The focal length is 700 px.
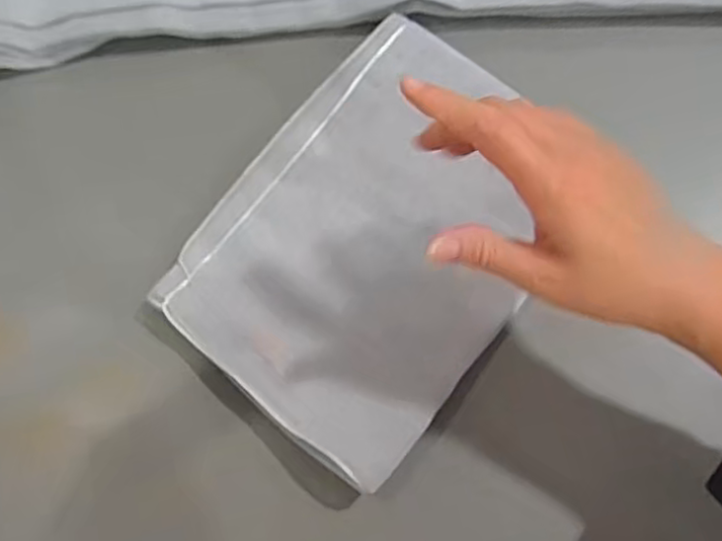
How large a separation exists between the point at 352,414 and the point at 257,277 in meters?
0.112

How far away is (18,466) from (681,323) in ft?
1.345

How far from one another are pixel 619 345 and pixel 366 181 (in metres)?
0.196

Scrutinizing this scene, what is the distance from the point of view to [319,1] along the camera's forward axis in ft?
1.688

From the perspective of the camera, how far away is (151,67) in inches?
20.47

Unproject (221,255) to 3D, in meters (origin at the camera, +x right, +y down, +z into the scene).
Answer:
(-0.093, -0.010, 0.465)

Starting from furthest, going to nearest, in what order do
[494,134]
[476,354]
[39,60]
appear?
[39,60] → [476,354] → [494,134]

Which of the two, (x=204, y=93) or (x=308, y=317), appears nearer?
(x=308, y=317)

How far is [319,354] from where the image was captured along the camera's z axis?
17.47 inches

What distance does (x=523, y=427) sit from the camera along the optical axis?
455mm

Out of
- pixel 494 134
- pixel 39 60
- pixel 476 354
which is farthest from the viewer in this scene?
pixel 39 60

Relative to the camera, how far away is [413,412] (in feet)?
1.394

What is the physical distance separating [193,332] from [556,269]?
23.4 cm

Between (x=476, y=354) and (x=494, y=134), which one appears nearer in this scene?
(x=494, y=134)

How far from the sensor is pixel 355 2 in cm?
50.9

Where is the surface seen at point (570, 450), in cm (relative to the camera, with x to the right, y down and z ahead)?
(13.3, 11.4, 44.3)

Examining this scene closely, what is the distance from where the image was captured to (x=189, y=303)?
1.477ft

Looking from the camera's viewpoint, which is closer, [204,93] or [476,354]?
[476,354]

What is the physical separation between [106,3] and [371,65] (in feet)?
0.677

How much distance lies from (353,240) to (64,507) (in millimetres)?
262

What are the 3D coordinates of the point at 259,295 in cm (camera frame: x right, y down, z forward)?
(-6.7, 1.7, 46.1)

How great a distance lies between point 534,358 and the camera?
0.452 m

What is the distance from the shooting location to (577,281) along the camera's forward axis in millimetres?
321
